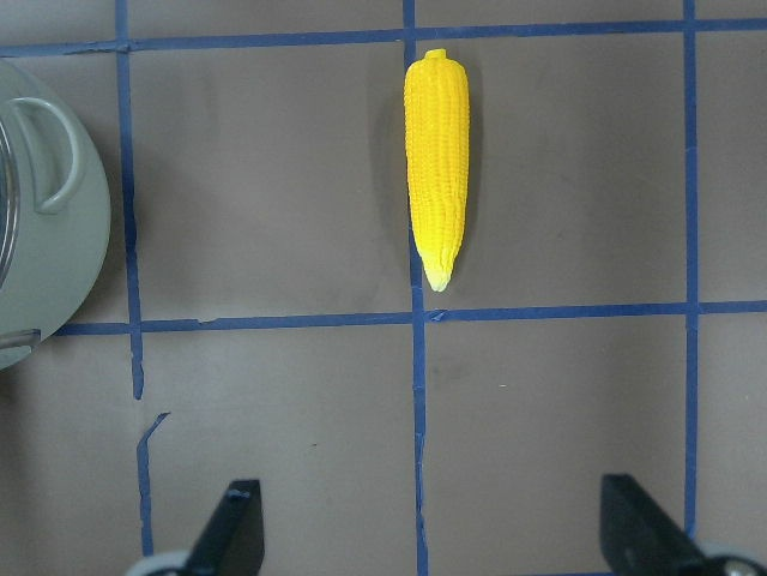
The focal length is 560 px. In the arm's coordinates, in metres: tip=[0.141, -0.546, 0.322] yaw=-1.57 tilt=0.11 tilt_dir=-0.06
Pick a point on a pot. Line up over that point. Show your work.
Pot: at (54, 192)
Going straight down, the gripper lands at: (401, 359)
Error right in the picture ~ -0.230 m
Error up in the picture ~ 0.128 m
Picture right, in the arm's axes = (cos(yaw), sin(yaw)) = (cos(-1.57), sin(-1.57)) = (0.001, -1.000)
Picture up, in the arm's axes = (-sin(yaw), cos(yaw)) = (1.000, 0.001)
Move = error right * picture right + error up * picture up = -0.230 * (0.001, -1.000) + 0.128 * (1.000, 0.001) = (0.128, 0.230) m
Goal = tip + move = (0.141, -0.546) + (0.128, 0.230) = (0.269, -0.316) m
Length of the move = sqrt(0.128**2 + 0.230**2) = 0.263 m
Lined up to begin with (within 0.02 m)? 0.263 >= 0.02, so no
